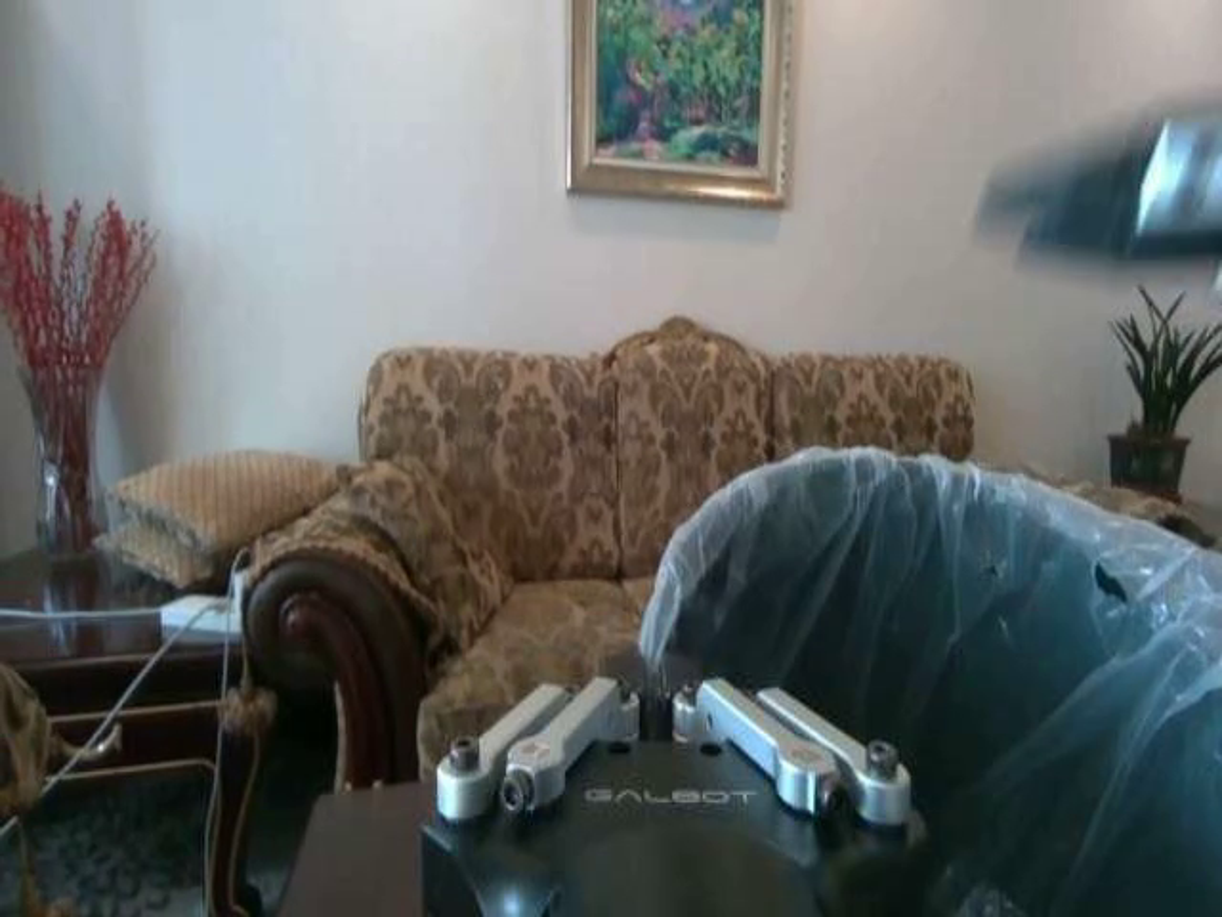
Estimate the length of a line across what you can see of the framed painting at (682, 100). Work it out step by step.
Physical size ≈ 78.9 cm
Edges: (570, 97), (788, 104)
Apparent size = sqrt((788 - 570)^2 + (104 - 97)^2) = 218 px
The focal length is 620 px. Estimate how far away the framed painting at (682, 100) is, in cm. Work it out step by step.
Distance = focal length * physical size / apparent size = 620 * 78.9 / 218 = 224.4 cm
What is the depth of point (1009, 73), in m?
2.430
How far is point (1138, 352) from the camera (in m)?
2.415
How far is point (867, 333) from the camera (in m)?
2.388
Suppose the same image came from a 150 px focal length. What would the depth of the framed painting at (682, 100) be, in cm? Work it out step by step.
Distance = focal length * physical size / apparent size = 150 * 78.9 / 218 = 54.3 cm
